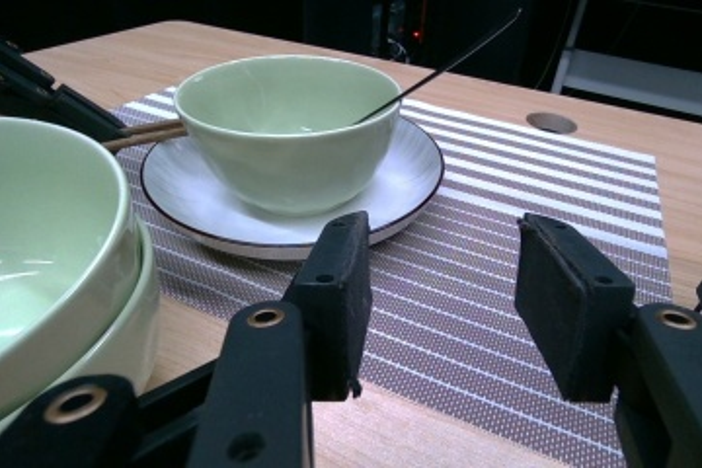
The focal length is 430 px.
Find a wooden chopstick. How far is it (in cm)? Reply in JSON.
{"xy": [155, 131], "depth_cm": 26.3}
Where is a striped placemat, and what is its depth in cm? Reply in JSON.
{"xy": [453, 355], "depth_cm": 19.4}
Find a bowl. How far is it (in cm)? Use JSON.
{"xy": [272, 110], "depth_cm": 28.4}
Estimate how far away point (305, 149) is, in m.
0.196
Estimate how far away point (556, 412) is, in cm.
17.6
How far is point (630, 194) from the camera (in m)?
0.318
